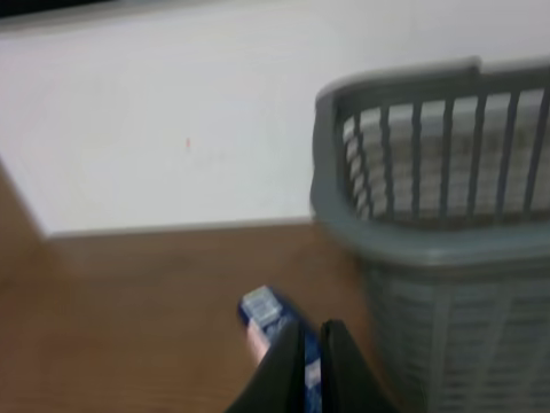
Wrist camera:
(1) Is the camera closer to the point at 339,56 than to the point at 69,312?
[1] Yes [2] No
Solution: 1
(2) Is the camera closer to the point at 543,210 than to the point at 136,257?
[1] No [2] Yes
Solution: 2
(3) Is the camera closer to the point at 441,221 than to the point at 141,283?
[1] Yes [2] No
Solution: 1
(4) How much is the distance from the point at 141,283 to the point at 339,56?
[1] 46.1 centimetres [2] 22.4 centimetres
Solution: 1
(5) What is the distance between the point at 441,221 and the point at 242,250, measured point to point?
[1] 19.2 centimetres [2] 32.4 centimetres
Solution: 2
(6) Does the point at 242,250 sit beyond the 80 centimetres mark from the camera?
[1] Yes [2] No
Solution: 2
(7) Tell me how far it is between the point at 69,312 and the point at 136,257.
[1] 13.0 centimetres [2] 23.9 centimetres
Solution: 1
